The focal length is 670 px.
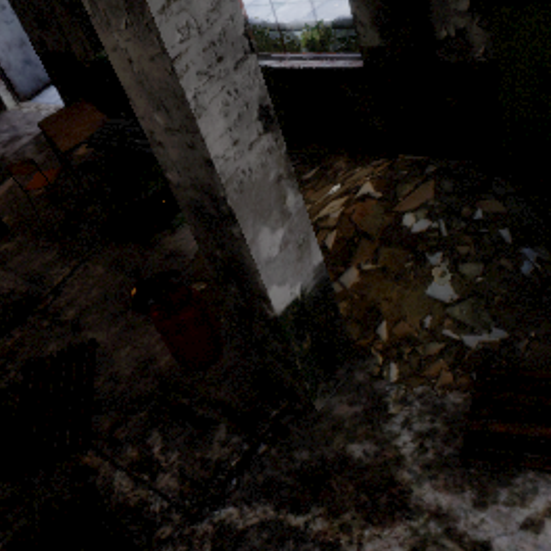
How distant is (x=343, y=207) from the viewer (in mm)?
6184

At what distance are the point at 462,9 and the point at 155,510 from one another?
4.68 metres

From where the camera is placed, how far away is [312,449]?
4884 mm

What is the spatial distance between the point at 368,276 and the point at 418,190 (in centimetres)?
83

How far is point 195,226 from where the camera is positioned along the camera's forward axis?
4418 mm

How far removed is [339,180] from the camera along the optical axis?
23.3 feet

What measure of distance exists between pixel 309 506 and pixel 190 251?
11.9 feet

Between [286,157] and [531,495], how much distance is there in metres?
2.56

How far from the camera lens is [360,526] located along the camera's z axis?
4302 mm

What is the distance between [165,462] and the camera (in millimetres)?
5183

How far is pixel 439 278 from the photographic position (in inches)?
212

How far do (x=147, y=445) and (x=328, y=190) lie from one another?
321 centimetres

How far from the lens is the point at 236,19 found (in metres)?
3.69

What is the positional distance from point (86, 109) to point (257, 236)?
6.29m

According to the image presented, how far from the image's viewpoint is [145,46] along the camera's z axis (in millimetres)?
3494

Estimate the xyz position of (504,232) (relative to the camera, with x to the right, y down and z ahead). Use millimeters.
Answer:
(1801, -311, 5622)

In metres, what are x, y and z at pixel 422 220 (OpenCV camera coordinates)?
(1.16, -0.42, 5.63)

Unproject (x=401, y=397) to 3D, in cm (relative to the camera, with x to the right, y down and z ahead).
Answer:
(92, 93, 502)
